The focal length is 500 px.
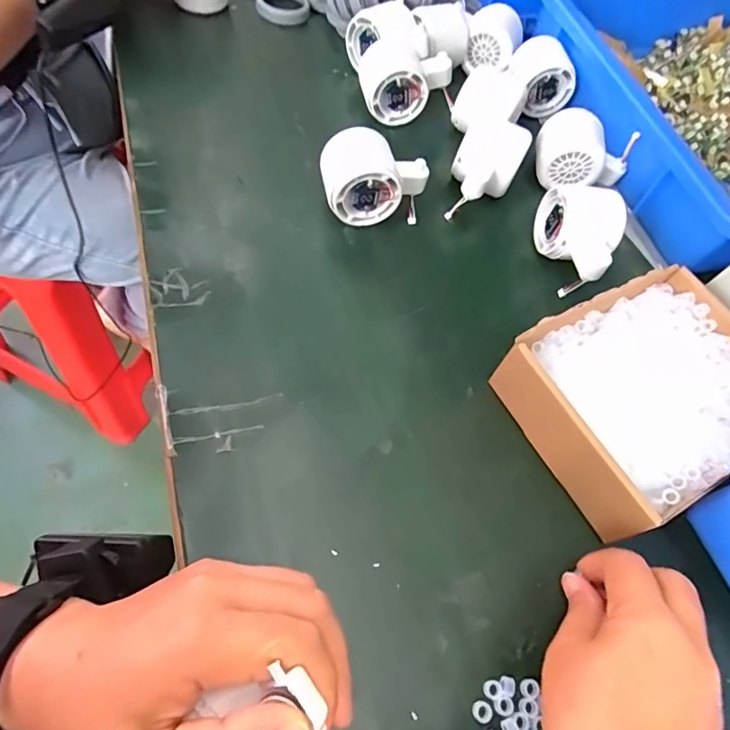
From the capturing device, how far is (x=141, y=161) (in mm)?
404

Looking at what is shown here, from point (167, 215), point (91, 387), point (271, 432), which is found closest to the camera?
point (271, 432)

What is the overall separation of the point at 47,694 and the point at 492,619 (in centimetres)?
21.4

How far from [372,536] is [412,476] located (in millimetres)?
46

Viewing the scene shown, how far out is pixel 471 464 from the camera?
328 millimetres

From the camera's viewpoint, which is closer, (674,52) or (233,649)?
(233,649)

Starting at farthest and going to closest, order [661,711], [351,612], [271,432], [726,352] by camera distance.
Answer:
[726,352], [271,432], [351,612], [661,711]

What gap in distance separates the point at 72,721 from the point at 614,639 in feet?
0.716

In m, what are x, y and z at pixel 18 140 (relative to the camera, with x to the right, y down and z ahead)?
(-0.380, -0.247, 0.551)

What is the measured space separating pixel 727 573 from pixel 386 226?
337mm

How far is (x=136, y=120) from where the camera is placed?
44.7 cm

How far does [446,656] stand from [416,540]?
0.061 m

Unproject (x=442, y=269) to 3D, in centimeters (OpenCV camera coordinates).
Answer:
(6.6, -8.2, 42.7)

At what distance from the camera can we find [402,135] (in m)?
0.498

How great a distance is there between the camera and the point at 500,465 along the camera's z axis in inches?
13.04

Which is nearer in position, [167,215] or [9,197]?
[167,215]

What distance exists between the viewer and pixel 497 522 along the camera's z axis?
31.1 cm

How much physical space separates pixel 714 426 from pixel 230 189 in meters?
0.406

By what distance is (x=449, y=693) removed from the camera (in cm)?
26.0

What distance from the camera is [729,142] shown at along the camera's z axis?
533 millimetres

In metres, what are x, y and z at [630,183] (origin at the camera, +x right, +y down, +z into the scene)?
(0.247, -0.169, 0.467)

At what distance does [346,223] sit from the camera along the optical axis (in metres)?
0.411
